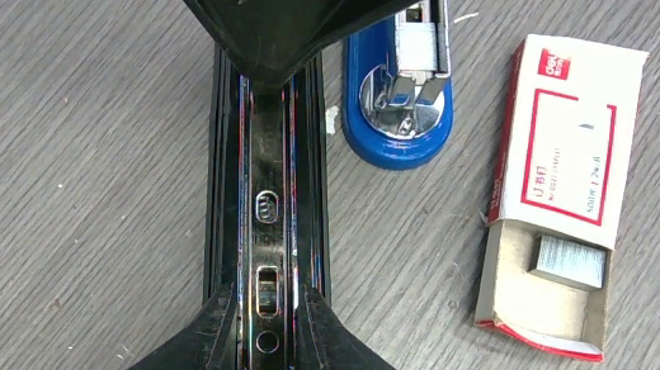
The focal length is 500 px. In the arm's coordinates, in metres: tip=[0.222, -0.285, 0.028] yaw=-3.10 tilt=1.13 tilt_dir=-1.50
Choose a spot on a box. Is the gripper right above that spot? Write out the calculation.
Box: pixel (564, 157)
Going straight down, the gripper lands at: (264, 295)
Gap right in the picture ≈ 0.094 m
Gap up in the picture ≈ 0.045 m
Picture right, in the arm's axes = (cos(yaw), sin(yaw)) = (cos(-3.10), sin(-3.10)) = (-0.999, -0.042)
Picture up, in the arm's axes = (-sin(yaw), cos(yaw)) = (0.042, -0.999)
Move = gap right × picture right + gap up × picture up = 0.094 × (-0.999, -0.042) + 0.045 × (0.042, -0.999) = (-0.092, -0.049) m
New position = tip + move = (0.222, -0.285) + (-0.092, -0.049) = (0.130, -0.334) m
Length of the move = √((-0.092)² + (-0.049)²) = 0.104 m
Lined up (within 0.02 m)? 0.104 ≥ 0.02, so no
